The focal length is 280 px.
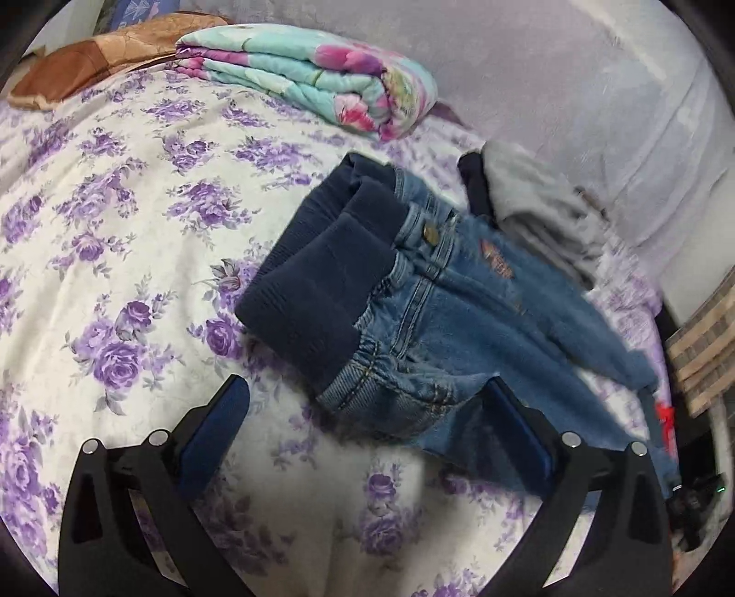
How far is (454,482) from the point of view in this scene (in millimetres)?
124

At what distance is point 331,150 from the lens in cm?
25.6

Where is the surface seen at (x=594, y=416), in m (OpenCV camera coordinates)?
(0.206, 0.103, 0.177)

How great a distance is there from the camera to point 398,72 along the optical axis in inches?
11.44

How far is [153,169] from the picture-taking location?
0.468ft

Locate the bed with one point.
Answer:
(114, 230)

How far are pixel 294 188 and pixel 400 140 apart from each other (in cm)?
24.2

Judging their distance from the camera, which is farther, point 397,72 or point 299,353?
point 397,72

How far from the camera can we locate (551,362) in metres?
0.193

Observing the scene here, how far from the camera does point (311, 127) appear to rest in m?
0.285

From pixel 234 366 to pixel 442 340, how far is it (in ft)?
0.381

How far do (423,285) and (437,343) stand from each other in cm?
3.6

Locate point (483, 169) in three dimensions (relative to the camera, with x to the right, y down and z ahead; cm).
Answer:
(18.1, -20.4, 37.6)

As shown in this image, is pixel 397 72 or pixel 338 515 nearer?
pixel 338 515

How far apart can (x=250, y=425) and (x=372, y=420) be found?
1.83 inches

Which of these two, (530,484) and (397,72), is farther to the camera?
(397,72)

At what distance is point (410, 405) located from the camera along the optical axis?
94mm

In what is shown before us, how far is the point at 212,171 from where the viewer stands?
0.170 meters
